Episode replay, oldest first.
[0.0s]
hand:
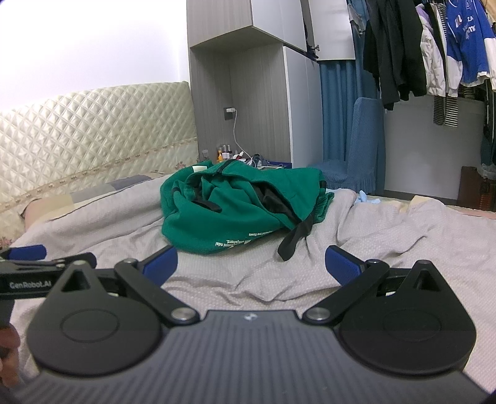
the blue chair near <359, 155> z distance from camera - 1369 mm.
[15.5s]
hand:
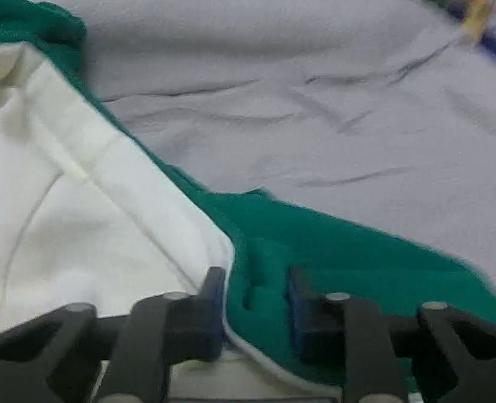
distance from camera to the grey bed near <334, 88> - 435 mm.
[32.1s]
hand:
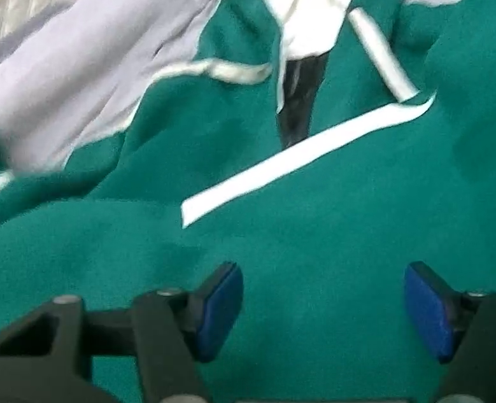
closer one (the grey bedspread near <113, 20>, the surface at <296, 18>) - The surface at <296, 18>.
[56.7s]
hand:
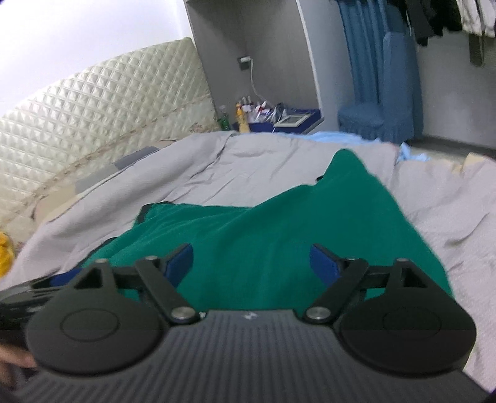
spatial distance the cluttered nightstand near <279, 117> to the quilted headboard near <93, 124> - 984 mm.
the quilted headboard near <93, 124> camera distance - 748 mm.
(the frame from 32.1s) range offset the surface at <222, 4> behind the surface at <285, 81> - 111 mm.
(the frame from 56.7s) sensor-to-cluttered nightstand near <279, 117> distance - 1282 mm.
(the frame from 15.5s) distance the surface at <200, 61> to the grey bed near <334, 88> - 138 mm.
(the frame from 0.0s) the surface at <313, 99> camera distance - 1718 mm.
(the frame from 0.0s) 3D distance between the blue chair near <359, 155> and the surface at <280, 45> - 887 mm.
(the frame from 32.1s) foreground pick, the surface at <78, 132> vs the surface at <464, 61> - The surface at <464, 61>.
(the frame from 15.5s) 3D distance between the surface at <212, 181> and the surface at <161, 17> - 183 mm.
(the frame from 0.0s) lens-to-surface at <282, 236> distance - 561 mm.
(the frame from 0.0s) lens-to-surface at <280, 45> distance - 1235 mm.
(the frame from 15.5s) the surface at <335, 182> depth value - 345 mm.
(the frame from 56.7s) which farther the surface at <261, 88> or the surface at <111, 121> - The surface at <261, 88>.
